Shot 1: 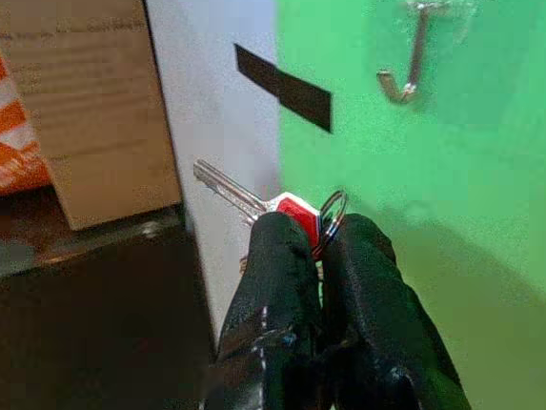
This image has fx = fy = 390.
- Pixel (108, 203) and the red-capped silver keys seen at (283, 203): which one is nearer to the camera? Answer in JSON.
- {"answer": "red-capped silver keys seen at (283, 203)"}
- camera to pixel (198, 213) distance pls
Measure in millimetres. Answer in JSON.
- {"answer_mm": 537}
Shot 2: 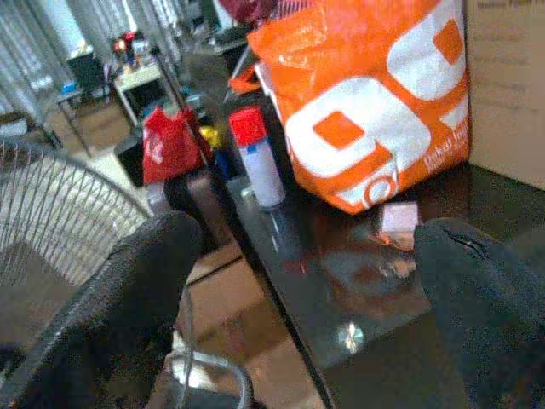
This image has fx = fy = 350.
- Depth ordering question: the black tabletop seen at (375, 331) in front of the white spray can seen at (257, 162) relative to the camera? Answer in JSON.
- {"answer": true}
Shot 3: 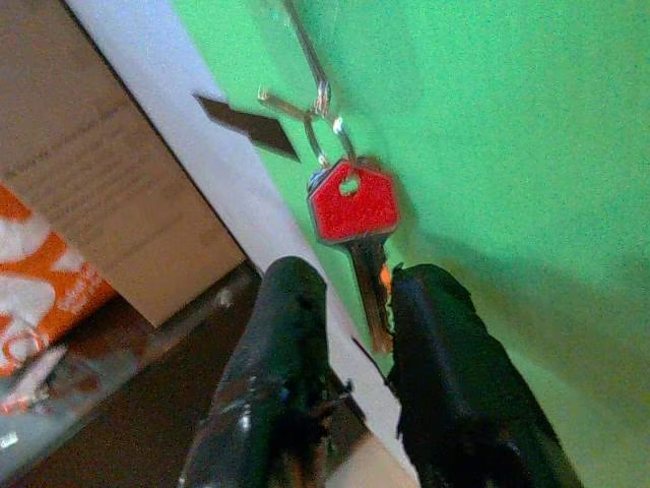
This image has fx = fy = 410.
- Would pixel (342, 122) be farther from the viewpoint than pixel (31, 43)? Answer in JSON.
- {"answer": false}
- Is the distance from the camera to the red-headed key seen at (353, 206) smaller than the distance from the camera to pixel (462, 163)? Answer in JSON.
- {"answer": false}
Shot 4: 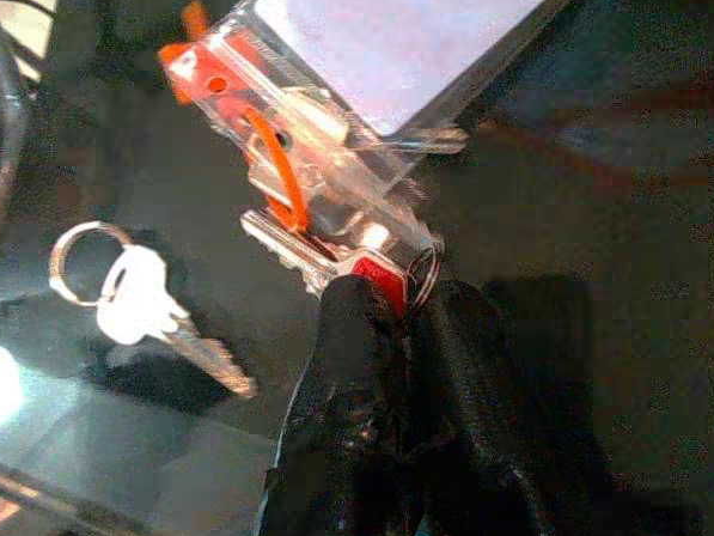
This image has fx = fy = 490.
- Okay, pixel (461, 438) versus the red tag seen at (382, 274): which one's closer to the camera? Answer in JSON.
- {"answer": "pixel (461, 438)"}
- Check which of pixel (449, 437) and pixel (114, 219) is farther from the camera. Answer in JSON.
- {"answer": "pixel (114, 219)"}
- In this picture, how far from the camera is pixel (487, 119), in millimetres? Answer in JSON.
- {"answer_mm": 109}
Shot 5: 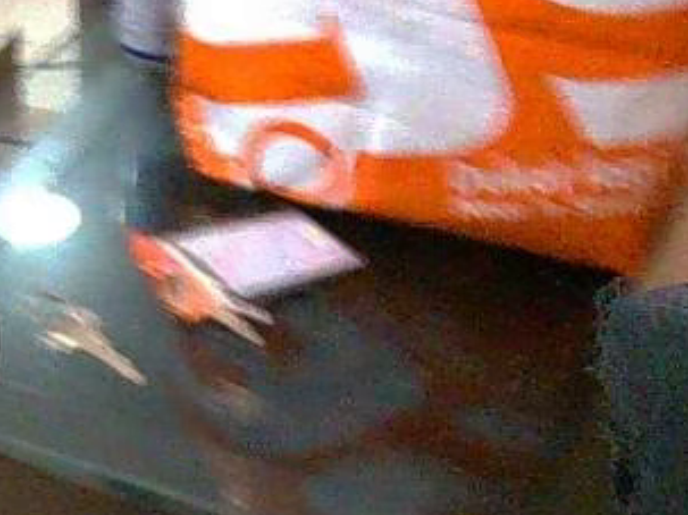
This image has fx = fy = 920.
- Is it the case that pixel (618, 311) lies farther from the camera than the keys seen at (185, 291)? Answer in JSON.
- {"answer": false}
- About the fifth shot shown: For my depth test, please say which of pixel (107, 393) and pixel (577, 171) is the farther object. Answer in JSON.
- {"answer": "pixel (577, 171)"}
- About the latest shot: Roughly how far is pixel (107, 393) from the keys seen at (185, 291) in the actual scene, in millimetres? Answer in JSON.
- {"answer_mm": 73}
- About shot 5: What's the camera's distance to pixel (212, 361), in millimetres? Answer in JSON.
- {"answer_mm": 411}
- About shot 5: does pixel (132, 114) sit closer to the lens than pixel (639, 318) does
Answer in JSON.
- {"answer": false}
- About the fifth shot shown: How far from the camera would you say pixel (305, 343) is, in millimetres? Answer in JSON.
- {"answer_mm": 431}
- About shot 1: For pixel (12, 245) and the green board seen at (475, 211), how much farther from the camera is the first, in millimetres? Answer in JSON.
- {"answer_mm": 453}
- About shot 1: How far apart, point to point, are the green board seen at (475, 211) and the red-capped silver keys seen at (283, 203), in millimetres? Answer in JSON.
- {"answer_mm": 54}
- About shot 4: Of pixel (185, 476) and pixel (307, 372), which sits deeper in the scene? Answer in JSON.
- {"answer": "pixel (185, 476)"}
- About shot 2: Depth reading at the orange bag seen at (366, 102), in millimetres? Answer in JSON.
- {"answer_mm": 497}
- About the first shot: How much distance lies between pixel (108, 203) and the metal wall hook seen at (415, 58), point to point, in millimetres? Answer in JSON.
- {"answer_mm": 544}
